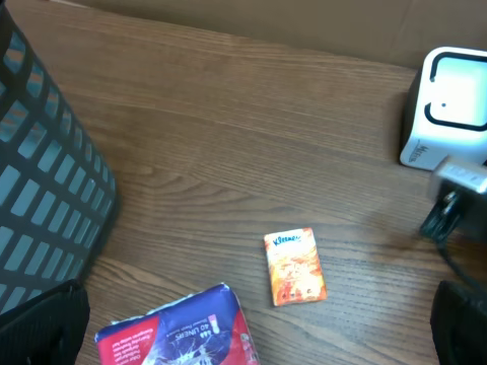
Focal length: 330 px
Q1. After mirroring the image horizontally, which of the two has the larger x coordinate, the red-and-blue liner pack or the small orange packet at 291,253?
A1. the red-and-blue liner pack

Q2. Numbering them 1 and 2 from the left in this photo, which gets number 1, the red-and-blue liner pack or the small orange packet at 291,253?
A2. the red-and-blue liner pack

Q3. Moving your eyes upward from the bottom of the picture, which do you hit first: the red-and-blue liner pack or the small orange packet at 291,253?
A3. the red-and-blue liner pack

